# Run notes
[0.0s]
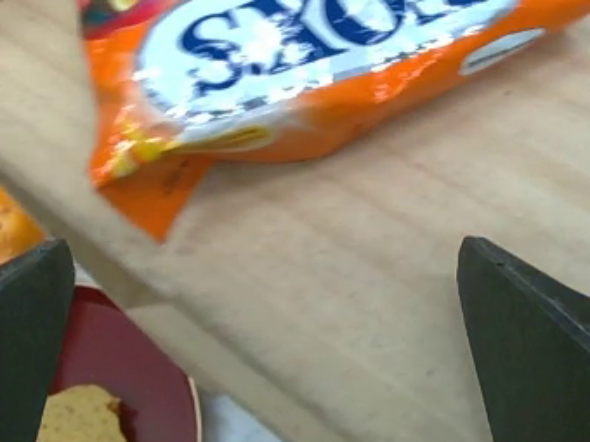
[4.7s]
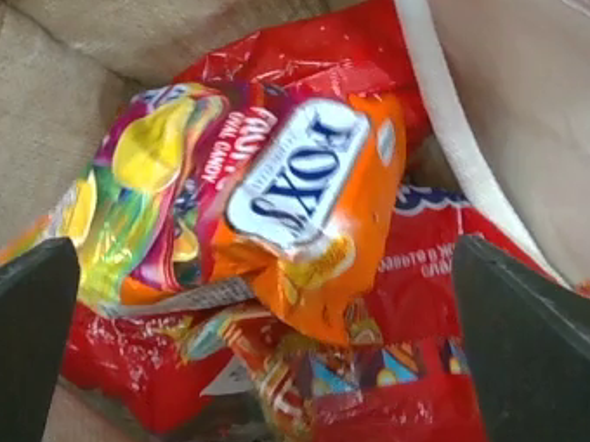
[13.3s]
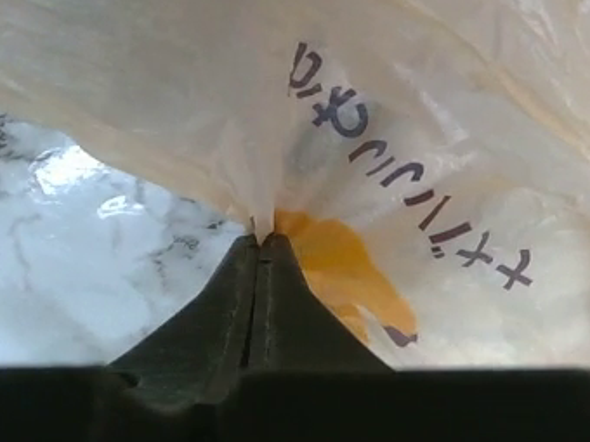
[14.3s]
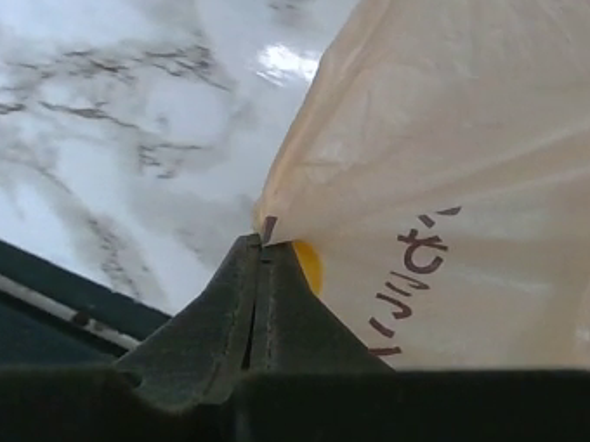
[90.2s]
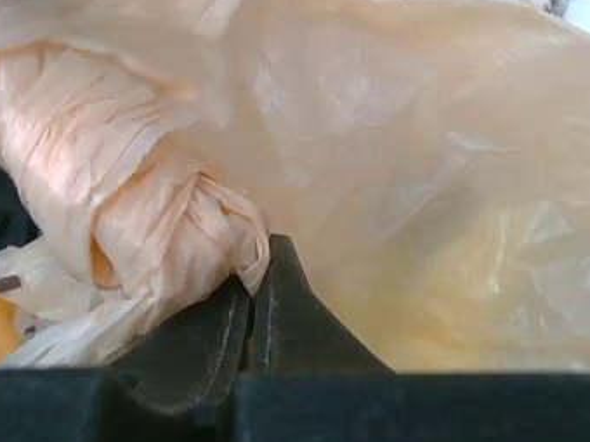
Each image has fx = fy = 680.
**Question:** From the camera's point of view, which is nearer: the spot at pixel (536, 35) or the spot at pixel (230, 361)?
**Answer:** spot at pixel (230, 361)

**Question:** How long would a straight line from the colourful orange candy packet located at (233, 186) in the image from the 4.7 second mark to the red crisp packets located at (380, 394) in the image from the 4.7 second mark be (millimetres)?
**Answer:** 105

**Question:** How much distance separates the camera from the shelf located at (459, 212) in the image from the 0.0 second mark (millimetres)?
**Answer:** 170

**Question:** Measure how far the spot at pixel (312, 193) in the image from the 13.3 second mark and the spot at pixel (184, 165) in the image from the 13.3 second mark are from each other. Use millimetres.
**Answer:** 27

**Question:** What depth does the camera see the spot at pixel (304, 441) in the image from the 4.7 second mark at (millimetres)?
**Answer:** 284

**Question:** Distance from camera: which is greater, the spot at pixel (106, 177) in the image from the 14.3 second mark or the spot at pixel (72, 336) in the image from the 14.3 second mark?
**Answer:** spot at pixel (72, 336) in the image from the 14.3 second mark

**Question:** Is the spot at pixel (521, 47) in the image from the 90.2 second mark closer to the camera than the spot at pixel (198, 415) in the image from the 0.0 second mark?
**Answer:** yes

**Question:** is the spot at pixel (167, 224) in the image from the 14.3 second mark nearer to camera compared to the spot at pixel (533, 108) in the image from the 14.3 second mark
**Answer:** no

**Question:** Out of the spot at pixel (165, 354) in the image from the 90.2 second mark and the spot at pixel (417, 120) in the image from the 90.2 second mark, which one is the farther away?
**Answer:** spot at pixel (417, 120) in the image from the 90.2 second mark

